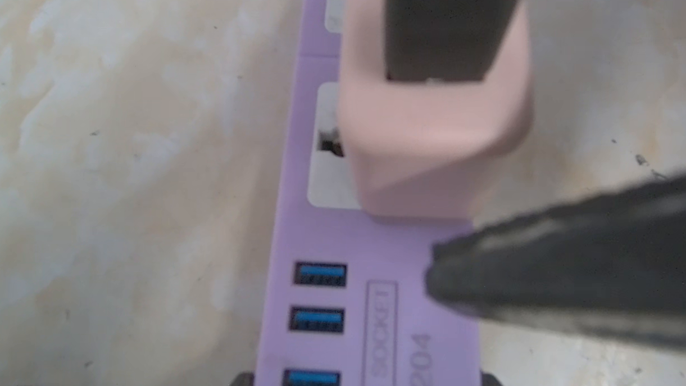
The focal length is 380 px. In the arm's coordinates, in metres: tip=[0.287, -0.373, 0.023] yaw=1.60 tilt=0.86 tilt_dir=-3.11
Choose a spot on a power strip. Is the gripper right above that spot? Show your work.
Power strip: at (384, 338)
Spot straight below the gripper: (345, 370)
Offset right in the image ≈ 0.007 m
Offset up in the image ≈ 0.007 m
Image right, in the arm's axes = (cos(yaw), sin(yaw)) = (cos(1.60), sin(1.60)) = (-0.029, 1.000)
Image up, in the arm's axes = (-sin(yaw), cos(yaw)) = (-1.000, -0.029)
Move = offset right × image right + offset up × image up = 0.007 × (-0.029, 1.000) + 0.007 × (-1.000, -0.029) = (-0.007, 0.007) m
New position = tip + move = (0.287, -0.373) + (-0.007, 0.007) = (0.280, -0.366) m
Distance to move = √((-0.007)² + 0.007²) = 0.010 m
Lined up (within 0.02 m)? 0.010 < 0.02, so yes
